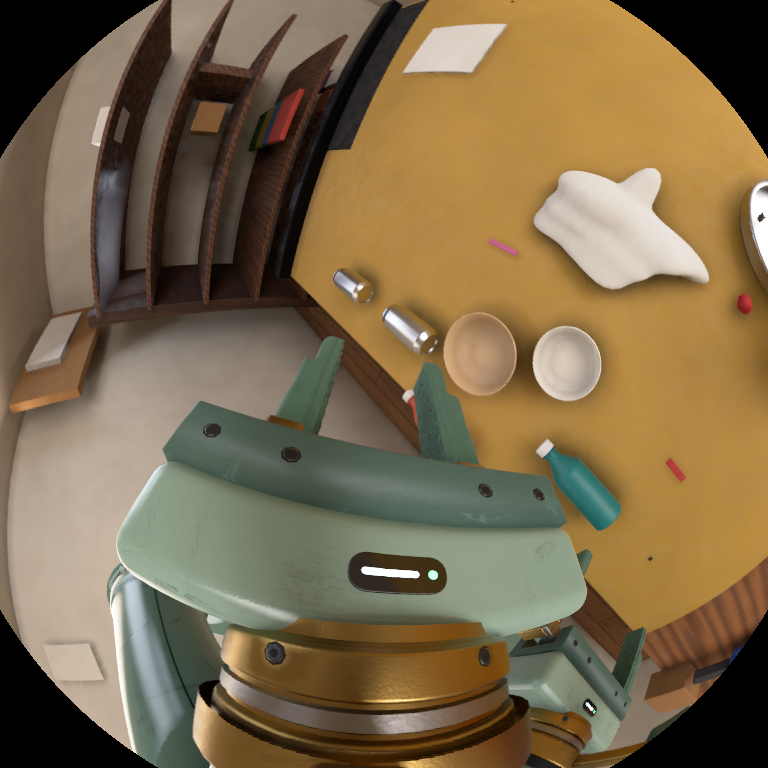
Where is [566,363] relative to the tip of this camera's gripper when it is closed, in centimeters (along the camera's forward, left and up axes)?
(18.7, -27.7, 2.0)

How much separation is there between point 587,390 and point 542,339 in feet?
0.331

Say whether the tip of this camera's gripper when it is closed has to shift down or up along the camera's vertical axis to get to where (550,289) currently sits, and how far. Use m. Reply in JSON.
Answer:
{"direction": "up", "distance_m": 0.135}

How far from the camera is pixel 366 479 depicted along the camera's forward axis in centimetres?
5.8

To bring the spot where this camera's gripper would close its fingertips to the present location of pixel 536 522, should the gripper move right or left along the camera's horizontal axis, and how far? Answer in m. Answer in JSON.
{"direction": "right", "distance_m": 0.044}

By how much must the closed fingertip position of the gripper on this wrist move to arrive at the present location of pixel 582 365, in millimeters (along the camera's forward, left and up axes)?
(168, -295, 17)

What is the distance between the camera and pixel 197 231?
1.534 metres

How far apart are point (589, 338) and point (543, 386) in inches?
4.02

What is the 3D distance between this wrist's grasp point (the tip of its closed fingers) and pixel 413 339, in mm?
351

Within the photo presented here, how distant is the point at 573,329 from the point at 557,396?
10.1cm

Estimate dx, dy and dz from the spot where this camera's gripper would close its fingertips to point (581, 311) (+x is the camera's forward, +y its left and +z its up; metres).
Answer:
(0.160, -0.294, 0.097)

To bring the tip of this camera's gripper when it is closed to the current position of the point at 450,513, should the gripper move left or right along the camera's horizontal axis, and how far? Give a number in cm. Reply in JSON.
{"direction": "right", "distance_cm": 1.7}

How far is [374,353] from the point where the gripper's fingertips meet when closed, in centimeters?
52.2

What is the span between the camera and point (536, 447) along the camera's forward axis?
1.311ft

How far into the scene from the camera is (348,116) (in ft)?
1.877

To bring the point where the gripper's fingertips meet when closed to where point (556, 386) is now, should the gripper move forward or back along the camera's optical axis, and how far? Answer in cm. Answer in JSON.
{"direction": "forward", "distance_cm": 20.1}

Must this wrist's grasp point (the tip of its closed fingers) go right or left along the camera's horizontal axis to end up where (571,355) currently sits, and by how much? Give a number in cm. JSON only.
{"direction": "right", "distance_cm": 28.2}

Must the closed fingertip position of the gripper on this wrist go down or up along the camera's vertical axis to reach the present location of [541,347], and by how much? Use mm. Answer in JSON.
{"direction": "up", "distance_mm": 44}

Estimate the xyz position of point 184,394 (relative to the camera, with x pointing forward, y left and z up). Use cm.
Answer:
(129.7, 119.2, -6.3)

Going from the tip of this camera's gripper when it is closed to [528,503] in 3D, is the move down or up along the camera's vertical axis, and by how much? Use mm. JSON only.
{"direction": "down", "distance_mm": 45}
